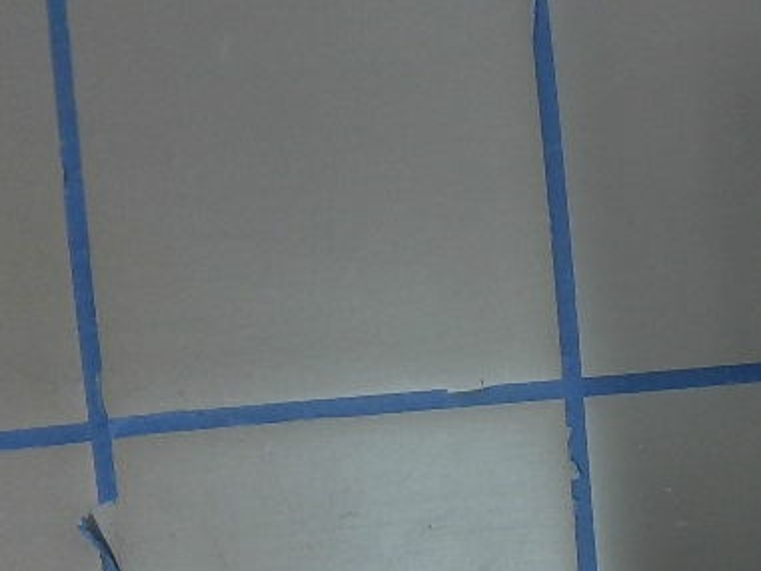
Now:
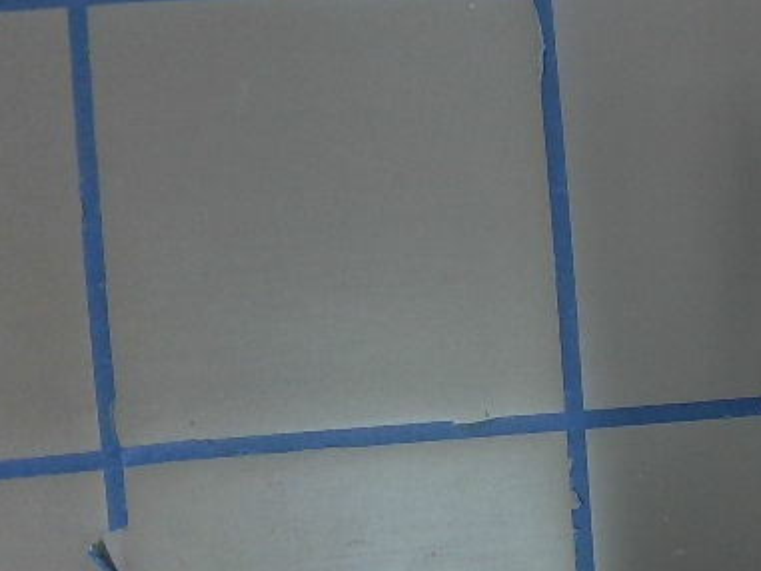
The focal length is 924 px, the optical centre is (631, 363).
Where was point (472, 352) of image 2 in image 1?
[466, 318]
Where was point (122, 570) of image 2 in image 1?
[113, 543]
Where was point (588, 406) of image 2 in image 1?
[586, 373]
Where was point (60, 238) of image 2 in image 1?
[42, 204]
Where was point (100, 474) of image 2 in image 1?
[88, 445]
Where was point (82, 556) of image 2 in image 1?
[72, 529]
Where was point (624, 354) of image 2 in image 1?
[623, 319]
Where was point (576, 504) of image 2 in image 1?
[575, 474]
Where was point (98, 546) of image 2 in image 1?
[88, 519]
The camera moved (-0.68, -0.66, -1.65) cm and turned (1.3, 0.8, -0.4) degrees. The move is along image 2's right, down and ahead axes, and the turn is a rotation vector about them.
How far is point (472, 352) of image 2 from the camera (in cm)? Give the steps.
Match in image 1: (466, 318)
Lens distortion: small
Corrected for the turn = (466, 318) rotated by (-1.3, -0.8, 0.4) degrees = (453, 338)
Disparity in x = 453 - 472 = -19 px
Pixels from centre = 453 - 631 = -178 px
Depth = (focal length · move right - pixels from centre · move ahead) / disparity = (924 · (-0.68) - (-178) · (-1.65)) / (-19) = (-628.32 - 293.7) / (-19) = -922.02 / (-19) = 48.5 cm
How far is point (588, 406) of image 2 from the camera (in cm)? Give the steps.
Match in image 1: (586, 373)
Lens distortion: small
Corrected for the turn = (586, 373) rotated by (-1.3, -0.8, 0.4) degrees = (573, 394)
Disparity in x = 573 - 588 = -15 px
Pixels from centre = 573 - 631 = -58 px
Depth = (focal length · move right - pixels from centre · move ahead) / disparity = (924 · (-0.68) - (-58) · (-1.65)) / (-15) = (-628.32 - 95.7) / (-15) = -724.02 / (-15) = 48.3 cm
